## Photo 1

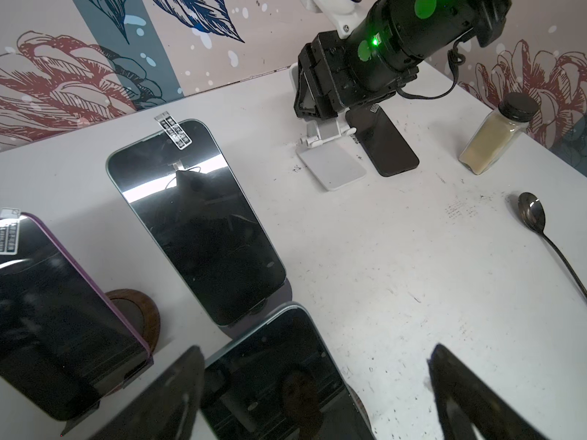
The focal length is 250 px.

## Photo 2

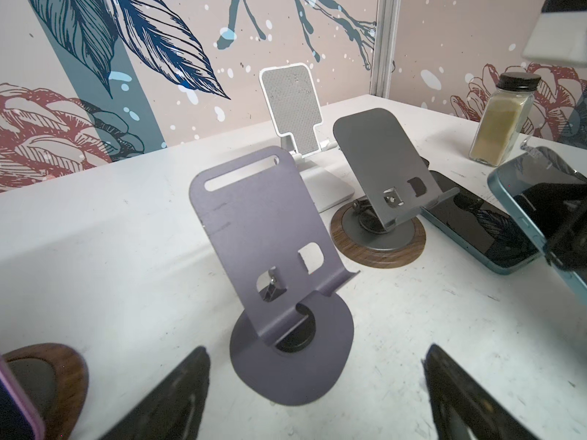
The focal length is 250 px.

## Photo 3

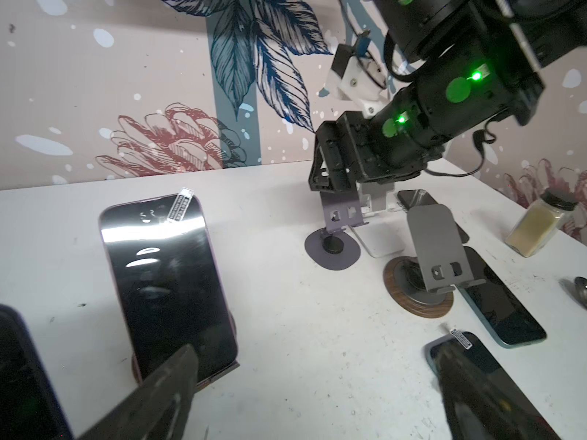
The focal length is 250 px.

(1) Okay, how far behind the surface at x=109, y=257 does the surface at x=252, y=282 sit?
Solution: approx. 12.9 centimetres
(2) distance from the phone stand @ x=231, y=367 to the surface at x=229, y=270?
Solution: approx. 13.4 centimetres
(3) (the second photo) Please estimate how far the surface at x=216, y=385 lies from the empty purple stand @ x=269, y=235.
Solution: approx. 9.8 centimetres
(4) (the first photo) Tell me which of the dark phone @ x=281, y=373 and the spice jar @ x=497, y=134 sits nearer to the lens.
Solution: the dark phone
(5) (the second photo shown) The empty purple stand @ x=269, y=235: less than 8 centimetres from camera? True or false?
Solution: false
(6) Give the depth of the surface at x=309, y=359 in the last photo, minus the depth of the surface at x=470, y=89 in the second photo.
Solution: -25.0 centimetres
